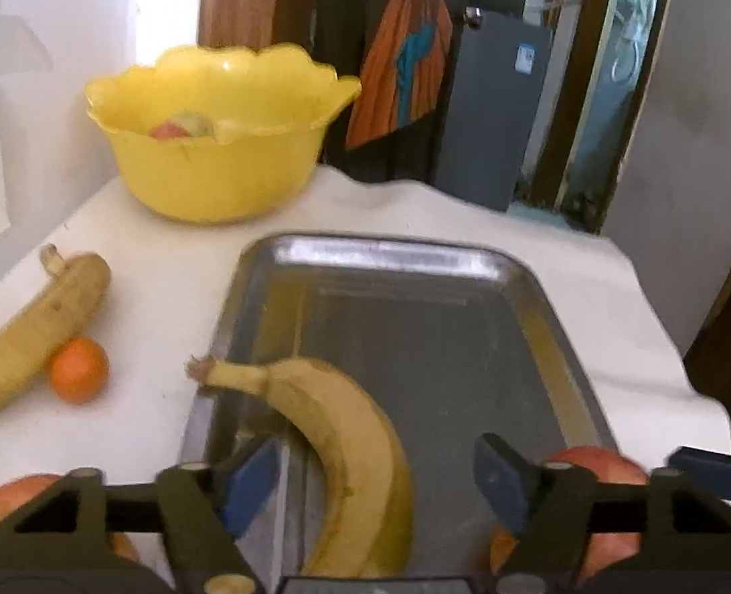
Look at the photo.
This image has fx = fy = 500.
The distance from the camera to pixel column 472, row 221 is 17.6in.
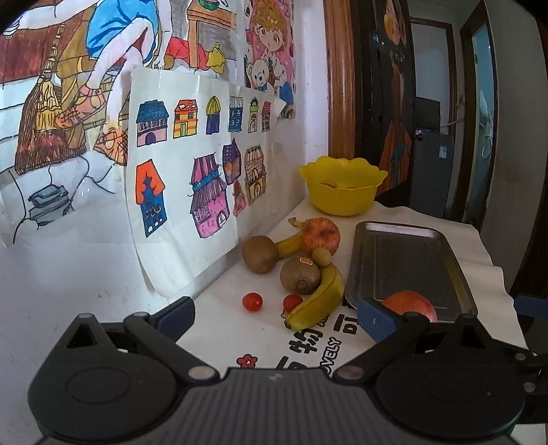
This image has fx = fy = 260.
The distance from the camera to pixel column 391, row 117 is 38.0in.
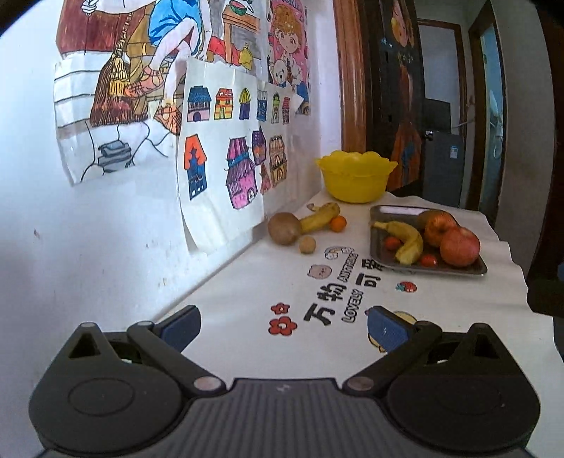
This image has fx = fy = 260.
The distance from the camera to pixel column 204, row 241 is 13.0in.
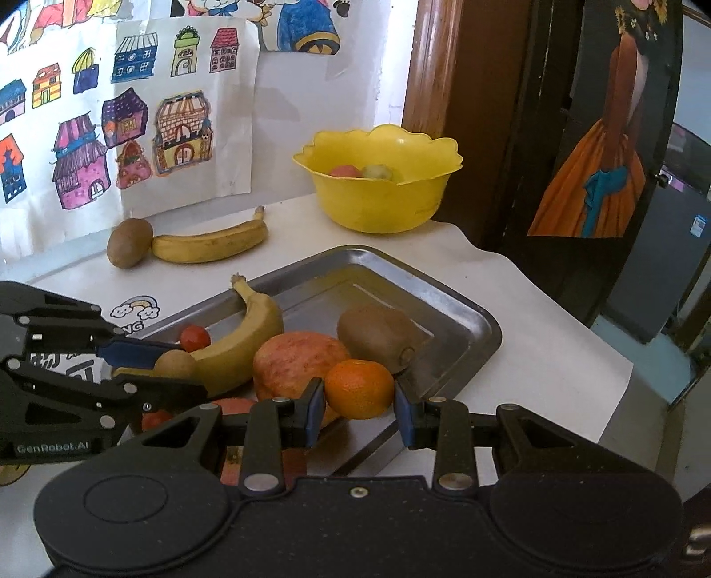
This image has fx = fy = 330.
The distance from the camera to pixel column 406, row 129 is 18.2in.
